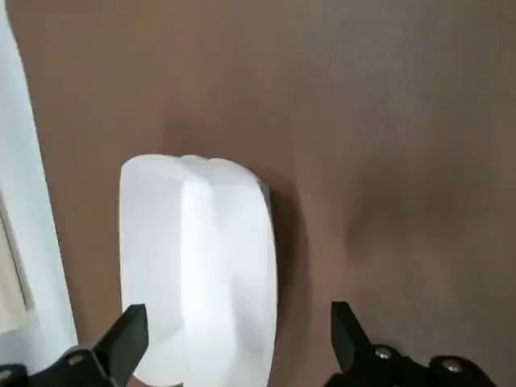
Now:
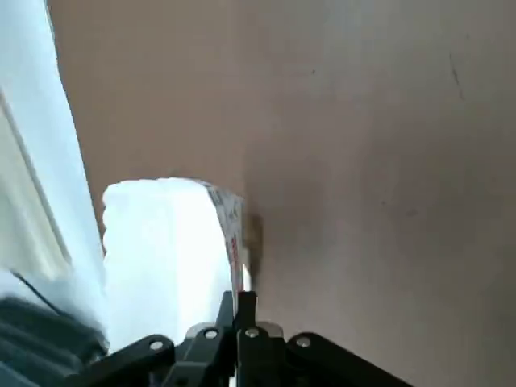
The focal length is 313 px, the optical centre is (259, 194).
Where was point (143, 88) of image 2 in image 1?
out of view
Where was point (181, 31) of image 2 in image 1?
out of view
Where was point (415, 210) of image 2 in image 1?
out of view
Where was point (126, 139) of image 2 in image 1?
[82, 55]
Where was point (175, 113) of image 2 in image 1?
out of view
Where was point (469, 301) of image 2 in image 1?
out of view
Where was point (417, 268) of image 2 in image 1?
out of view
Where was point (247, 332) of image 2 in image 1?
on the gripper
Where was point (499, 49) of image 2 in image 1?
out of view
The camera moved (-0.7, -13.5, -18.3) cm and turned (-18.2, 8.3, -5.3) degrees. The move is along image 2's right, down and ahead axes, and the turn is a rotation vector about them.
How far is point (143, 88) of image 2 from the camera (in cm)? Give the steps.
In image 1: out of view, so can't triangulate
Estimated depth: about 33.2 cm
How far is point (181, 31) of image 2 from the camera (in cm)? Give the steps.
In image 1: out of view, so can't triangulate
Estimated depth: about 29.6 cm
